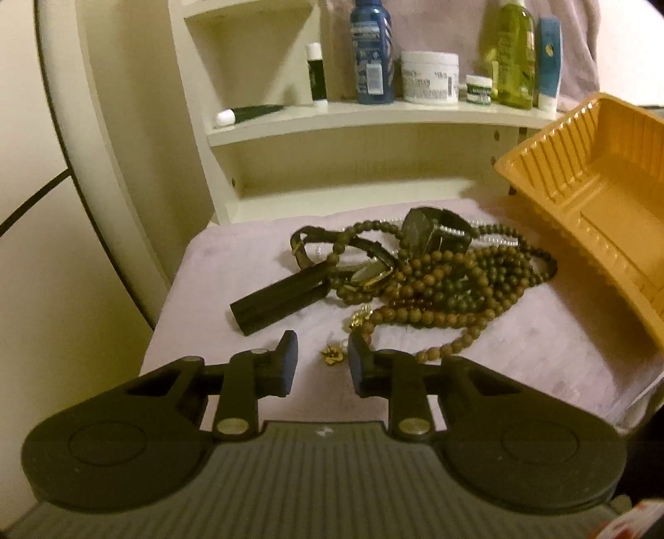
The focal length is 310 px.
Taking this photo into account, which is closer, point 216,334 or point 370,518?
point 370,518

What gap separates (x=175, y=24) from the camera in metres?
0.183

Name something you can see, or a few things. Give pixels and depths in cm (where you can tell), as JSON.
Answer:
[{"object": "small gold trinket", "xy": [332, 355], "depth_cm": 17.1}, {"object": "black strap", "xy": [278, 301], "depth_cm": 18.9}, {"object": "tray", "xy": [589, 199]}, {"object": "cream shelf", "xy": [353, 114], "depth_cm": 25.9}, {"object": "pale pink cloth", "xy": [233, 257], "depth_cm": 25.9}, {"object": "blue bottle", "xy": [372, 54], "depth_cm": 24.6}]

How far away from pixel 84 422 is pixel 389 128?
39.5 cm

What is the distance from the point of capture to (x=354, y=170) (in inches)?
15.23

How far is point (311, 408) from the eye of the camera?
0.485ft

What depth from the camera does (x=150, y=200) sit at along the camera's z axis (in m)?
0.388

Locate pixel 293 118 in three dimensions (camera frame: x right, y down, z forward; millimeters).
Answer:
(-30, -134, 260)

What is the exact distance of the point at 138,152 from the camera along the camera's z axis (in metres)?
0.341

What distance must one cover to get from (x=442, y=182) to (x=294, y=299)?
0.257 meters

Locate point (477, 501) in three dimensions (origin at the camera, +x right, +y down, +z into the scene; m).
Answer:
(0.025, 0.039, 0.035)

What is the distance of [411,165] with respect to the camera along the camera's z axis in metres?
0.384

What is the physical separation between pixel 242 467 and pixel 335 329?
0.470 ft

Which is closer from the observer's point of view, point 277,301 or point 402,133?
point 277,301

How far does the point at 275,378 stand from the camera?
0.088 meters

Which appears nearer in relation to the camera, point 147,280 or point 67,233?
point 67,233

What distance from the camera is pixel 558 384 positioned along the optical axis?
13.1 centimetres

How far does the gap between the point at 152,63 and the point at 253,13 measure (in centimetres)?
14.8
